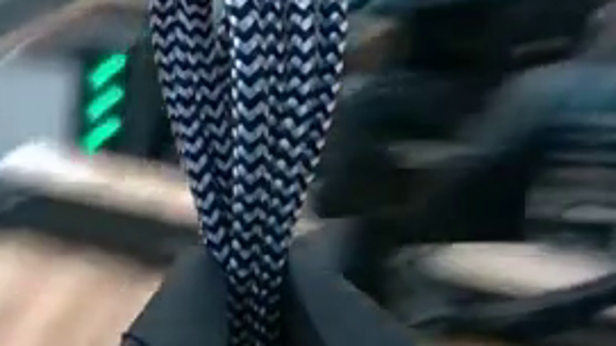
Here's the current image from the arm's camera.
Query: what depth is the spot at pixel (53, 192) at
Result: 69.5cm
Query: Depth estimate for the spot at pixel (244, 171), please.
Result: 9.4cm
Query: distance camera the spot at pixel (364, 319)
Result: 8.3cm
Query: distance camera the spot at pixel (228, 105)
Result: 9.5cm
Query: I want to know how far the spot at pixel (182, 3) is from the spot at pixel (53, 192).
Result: 64.4cm
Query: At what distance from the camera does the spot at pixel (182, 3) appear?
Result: 9.7cm
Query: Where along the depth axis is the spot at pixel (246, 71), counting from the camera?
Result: 9.4cm
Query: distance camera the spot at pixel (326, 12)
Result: 9.8cm
